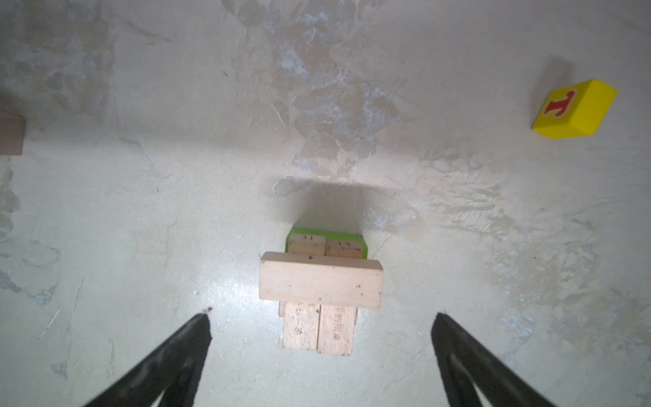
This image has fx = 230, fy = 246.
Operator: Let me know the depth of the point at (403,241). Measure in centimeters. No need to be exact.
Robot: It's about 19 cm away.
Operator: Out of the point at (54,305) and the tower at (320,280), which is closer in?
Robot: Looks like the tower at (320,280).
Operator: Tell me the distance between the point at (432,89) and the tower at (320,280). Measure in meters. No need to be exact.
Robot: Straight line: 0.16 m.
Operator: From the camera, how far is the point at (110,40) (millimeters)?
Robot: The depth is 176 mm.
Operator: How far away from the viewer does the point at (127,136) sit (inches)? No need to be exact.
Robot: That's 7 in.
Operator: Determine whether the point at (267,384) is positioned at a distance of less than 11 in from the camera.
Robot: Yes
